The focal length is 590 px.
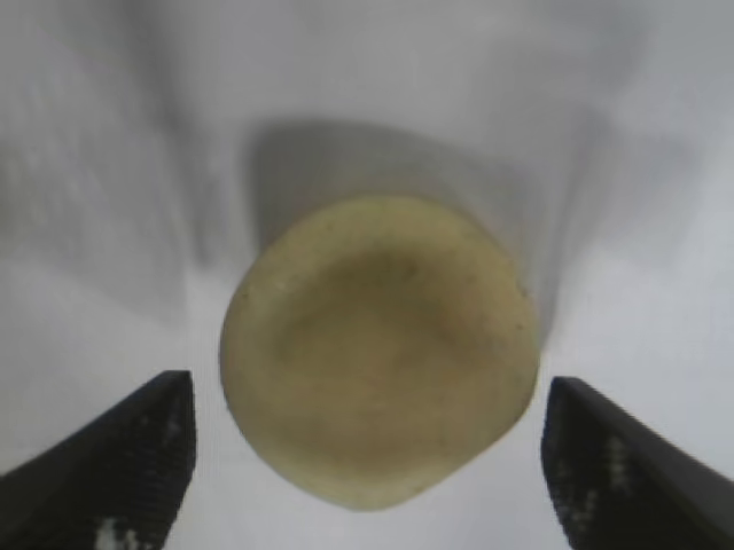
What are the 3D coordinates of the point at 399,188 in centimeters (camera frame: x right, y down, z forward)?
(0.6, -1.5, 12.0)

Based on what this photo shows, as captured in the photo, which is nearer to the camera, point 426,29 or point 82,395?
point 426,29

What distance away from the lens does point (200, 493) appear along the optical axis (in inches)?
6.65

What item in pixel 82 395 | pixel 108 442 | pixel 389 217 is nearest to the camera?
pixel 108 442

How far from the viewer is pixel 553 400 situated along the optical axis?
117 mm

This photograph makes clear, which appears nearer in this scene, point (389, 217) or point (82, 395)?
point (389, 217)

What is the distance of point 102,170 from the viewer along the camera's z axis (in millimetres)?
128

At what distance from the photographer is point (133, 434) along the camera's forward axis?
9.2 cm

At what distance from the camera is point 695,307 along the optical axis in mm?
123

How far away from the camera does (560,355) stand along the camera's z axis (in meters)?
0.133

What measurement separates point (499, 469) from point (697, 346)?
56 mm

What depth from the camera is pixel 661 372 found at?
0.427ft

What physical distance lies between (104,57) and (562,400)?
111 millimetres

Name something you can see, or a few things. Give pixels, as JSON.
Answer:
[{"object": "pastry", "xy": [379, 345]}]

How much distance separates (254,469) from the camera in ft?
0.531

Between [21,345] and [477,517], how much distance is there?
5.01 inches

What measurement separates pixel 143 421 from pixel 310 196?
0.054 m

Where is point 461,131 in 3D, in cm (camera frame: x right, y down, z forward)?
(1.7, -2.5, 11.4)
